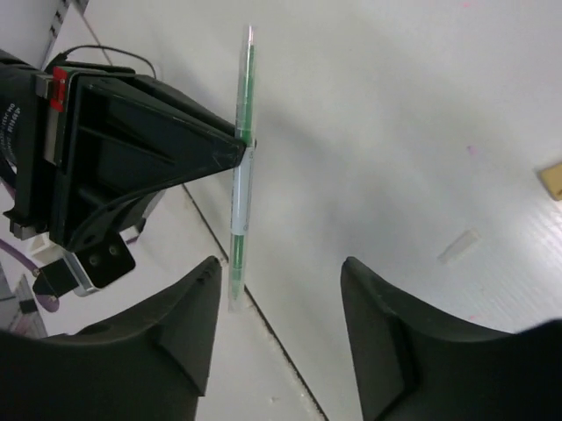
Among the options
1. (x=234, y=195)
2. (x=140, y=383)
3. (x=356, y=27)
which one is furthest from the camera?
(x=356, y=27)

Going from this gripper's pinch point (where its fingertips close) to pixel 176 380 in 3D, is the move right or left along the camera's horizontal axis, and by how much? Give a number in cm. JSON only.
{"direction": "left", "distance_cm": 2.5}

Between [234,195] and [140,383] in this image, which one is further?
[234,195]

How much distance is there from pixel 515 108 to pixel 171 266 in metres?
0.411

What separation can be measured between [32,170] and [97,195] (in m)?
0.032

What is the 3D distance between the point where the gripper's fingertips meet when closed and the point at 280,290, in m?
0.226

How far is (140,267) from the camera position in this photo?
501 mm

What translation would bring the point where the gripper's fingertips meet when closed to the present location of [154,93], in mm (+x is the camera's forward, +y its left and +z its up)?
(28, 66, 85)

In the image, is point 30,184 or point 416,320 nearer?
point 416,320

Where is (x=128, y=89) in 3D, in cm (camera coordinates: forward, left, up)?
(16.6, 7.6, 6.0)

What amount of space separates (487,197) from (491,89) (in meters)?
0.080

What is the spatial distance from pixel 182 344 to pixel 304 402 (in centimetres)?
31.1

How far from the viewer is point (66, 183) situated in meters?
0.178

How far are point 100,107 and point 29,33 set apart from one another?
2.150 ft

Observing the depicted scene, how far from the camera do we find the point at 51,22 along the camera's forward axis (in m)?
0.628

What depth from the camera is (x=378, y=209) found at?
0.997 ft

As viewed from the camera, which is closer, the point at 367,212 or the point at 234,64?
the point at 367,212

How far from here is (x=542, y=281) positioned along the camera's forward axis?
24.0 centimetres

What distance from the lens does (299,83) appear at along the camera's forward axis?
13.50 inches

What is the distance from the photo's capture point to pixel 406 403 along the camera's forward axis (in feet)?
0.235

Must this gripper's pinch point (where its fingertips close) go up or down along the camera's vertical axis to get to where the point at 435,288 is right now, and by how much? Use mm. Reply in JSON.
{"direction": "down", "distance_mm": 38}

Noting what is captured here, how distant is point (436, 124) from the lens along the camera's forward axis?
274 mm

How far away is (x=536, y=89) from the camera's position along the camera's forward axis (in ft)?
0.780

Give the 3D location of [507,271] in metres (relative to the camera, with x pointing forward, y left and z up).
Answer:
(0.252, -0.163, -0.043)

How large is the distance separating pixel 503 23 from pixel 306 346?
0.323 meters

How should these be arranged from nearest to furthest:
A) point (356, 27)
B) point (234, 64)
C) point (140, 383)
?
point (140, 383), point (356, 27), point (234, 64)

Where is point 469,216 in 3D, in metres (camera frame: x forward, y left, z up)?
(0.264, -0.142, -0.003)
